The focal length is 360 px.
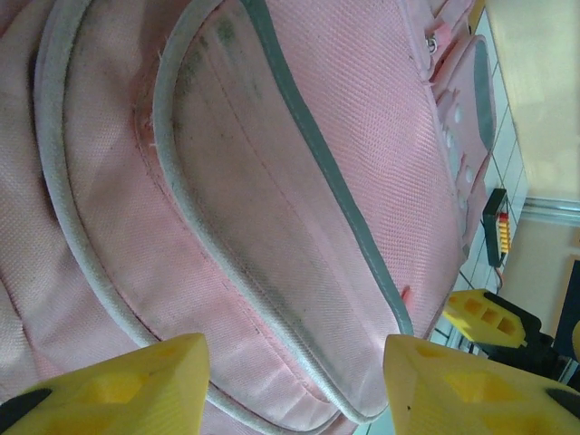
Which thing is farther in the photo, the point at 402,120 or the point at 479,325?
the point at 479,325

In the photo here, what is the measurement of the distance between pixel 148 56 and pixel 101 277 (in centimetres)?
7.1

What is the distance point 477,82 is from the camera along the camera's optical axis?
28.3 centimetres

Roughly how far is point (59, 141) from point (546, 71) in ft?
2.12

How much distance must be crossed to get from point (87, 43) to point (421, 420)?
0.12 metres

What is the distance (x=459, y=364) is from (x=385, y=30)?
140 mm

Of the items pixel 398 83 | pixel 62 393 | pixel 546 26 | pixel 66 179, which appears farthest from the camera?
pixel 546 26

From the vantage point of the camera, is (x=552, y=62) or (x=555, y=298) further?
(x=555, y=298)

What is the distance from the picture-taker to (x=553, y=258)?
785 mm

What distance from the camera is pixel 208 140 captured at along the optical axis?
0.334ft

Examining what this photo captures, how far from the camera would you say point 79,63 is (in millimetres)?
98

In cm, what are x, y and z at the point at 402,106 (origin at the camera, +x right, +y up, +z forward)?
(5.7, 5.6, 17.6)

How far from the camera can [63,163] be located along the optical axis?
0.10 meters

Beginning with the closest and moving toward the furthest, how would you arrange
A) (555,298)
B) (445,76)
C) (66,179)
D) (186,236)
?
(66,179), (186,236), (445,76), (555,298)

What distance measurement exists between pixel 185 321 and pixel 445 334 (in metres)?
0.53

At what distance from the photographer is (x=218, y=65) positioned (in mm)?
98

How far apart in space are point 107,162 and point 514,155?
2.474 feet

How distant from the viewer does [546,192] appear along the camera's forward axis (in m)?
0.80

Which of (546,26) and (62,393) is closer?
(62,393)

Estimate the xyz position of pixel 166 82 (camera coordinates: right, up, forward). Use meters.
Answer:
(-0.031, 0.034, 0.089)

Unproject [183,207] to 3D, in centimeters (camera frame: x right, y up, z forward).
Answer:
(-2.9, 0.3, 9.8)

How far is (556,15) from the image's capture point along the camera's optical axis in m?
0.45

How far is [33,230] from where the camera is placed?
10.2cm
